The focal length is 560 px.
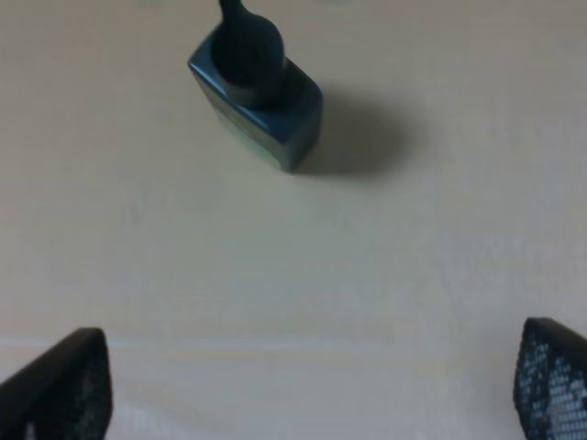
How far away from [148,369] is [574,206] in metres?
0.292

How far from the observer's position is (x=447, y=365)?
356mm

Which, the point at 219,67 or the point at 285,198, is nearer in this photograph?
the point at 219,67

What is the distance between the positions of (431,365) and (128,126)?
250 mm

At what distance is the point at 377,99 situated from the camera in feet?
1.213

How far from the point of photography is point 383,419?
0.353m

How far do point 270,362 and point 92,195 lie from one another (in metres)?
0.159

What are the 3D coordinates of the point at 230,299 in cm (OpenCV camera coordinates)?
(-4.2, 5.1, 36.1)

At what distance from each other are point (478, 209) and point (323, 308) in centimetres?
11.9

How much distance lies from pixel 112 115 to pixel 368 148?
0.170 meters

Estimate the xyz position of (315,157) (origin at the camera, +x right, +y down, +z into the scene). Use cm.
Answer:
(1.3, -4.2, 36.8)

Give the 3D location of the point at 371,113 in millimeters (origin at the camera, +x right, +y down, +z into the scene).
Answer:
(50, -71, 369)

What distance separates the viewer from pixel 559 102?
0.367m

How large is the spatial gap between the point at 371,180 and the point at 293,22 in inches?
4.62

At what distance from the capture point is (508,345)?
0.356m

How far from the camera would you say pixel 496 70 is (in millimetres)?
370

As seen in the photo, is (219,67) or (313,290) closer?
(219,67)

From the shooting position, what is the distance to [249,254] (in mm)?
363

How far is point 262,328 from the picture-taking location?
359 millimetres

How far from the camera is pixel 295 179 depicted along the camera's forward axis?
0.367 m

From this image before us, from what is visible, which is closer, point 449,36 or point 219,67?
point 219,67
